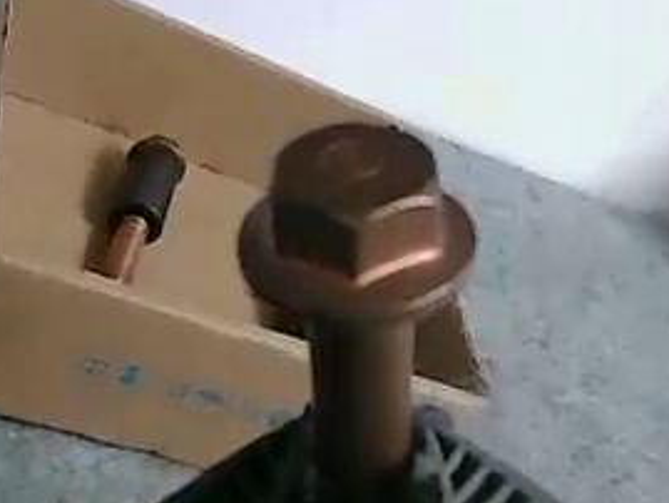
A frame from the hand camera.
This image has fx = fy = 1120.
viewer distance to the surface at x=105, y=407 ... 29.5 centimeters
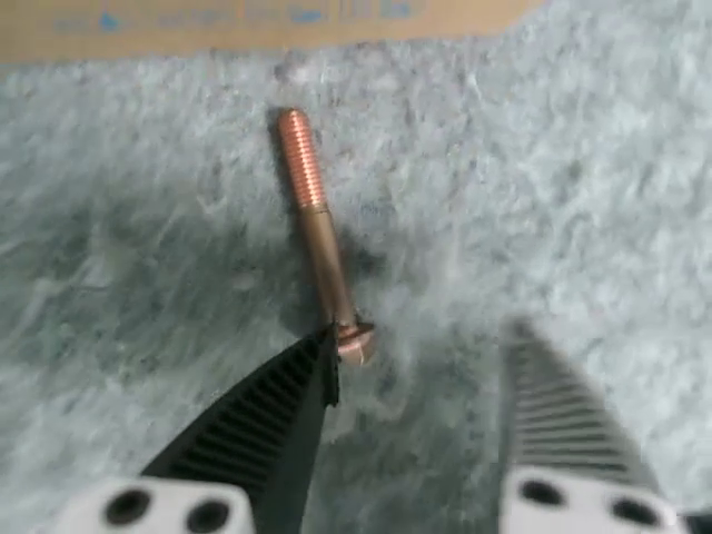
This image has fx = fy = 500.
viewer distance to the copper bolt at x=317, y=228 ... 14.3 centimeters
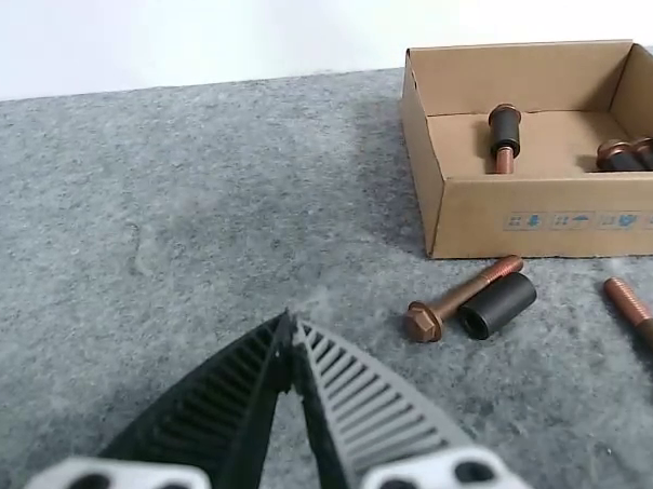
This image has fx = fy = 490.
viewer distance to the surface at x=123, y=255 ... 27.3 centimeters
